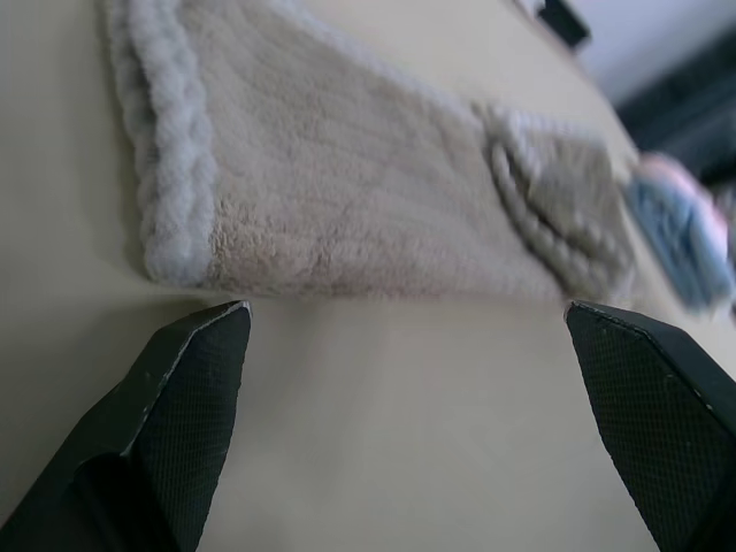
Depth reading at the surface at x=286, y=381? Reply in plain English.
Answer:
Around 101 mm.
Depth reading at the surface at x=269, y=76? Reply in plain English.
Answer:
Around 135 mm.
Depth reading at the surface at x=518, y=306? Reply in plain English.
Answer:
Around 191 mm.
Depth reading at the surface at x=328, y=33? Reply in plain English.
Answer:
Around 175 mm.
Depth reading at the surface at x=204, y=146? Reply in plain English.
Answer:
Around 103 mm.
